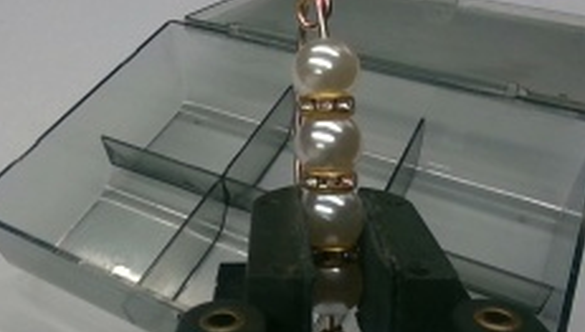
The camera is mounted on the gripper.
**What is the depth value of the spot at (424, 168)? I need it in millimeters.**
about 232 mm

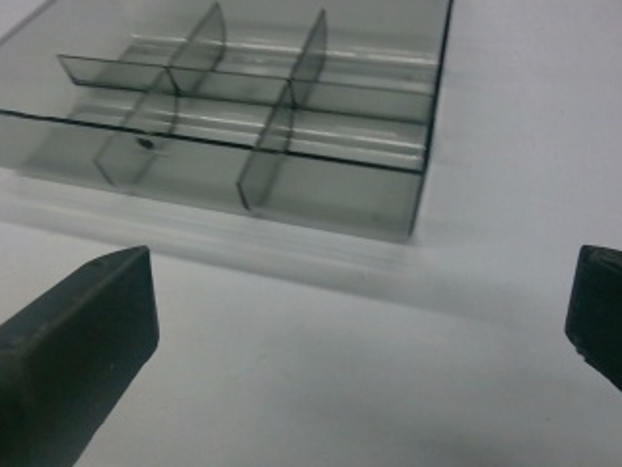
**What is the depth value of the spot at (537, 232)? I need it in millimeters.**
about 155 mm

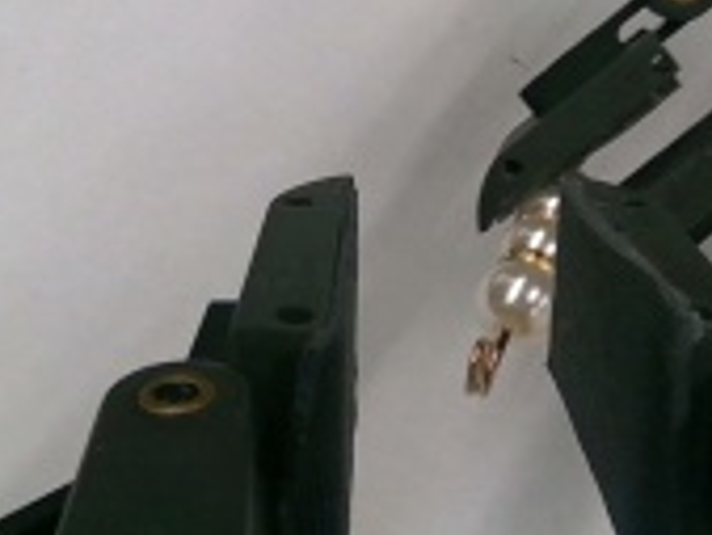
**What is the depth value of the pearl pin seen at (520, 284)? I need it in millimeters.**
about 136 mm

